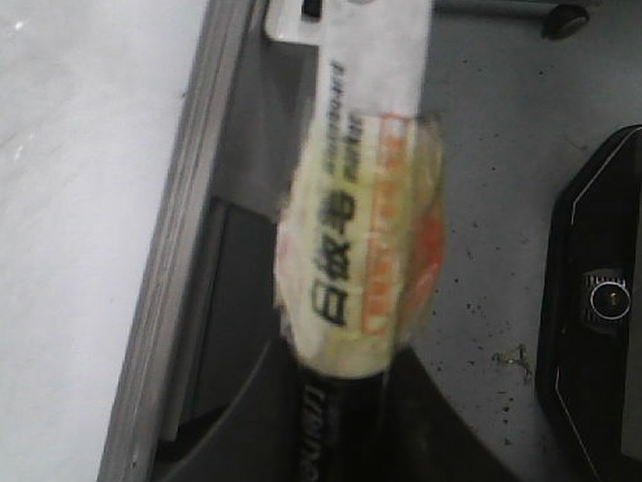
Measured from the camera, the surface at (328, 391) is 0.096 m away.
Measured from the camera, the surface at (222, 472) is 0.075 m away.
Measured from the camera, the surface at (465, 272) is 1.052 m away.
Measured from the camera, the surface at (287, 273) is 0.100 m away.
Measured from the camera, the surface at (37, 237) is 0.239 m away.
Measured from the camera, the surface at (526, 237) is 1.038 m away.
